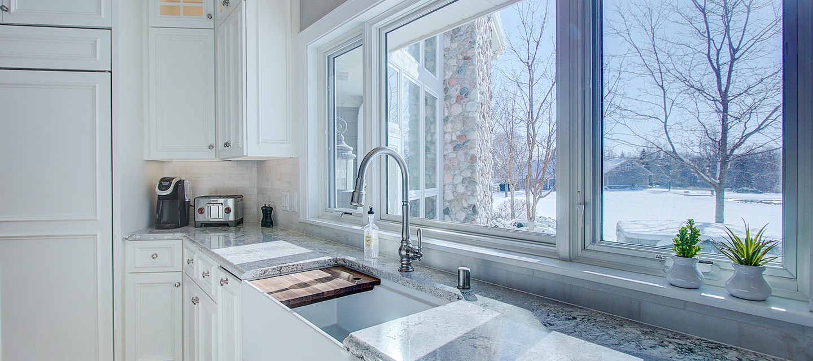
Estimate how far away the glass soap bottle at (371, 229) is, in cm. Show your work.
Endpoints: (369, 206), (371, 259)
True span ~ 23.1 cm
Span in pixels = sqrt((371 - 369)**2 + (259 - 206)**2) = 53 px
Focal length ~ 420 px
Depth = focal length * true span / span in pixels = 420 * 23.1 / 53 = 183.1 cm
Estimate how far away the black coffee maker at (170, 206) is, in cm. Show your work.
Endpoints: (172, 176), (172, 228)
True span ~ 34.8 cm
Span in pixels = 228 - 176 = 52 px
Depth = focal length * true span / span in pixels = 420 * 34.8 / 52 = 281.1 cm
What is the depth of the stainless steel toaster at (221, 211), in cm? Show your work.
Endpoints: (194, 211), (243, 210)
True span ~ 33.9 cm
Span in pixels = sqrt((243 - 194)**2 + (211 - 210)**2) = 49 px
Depth = focal length * true span / span in pixels = 420 * 33.9 / 49 = 290.6 cm
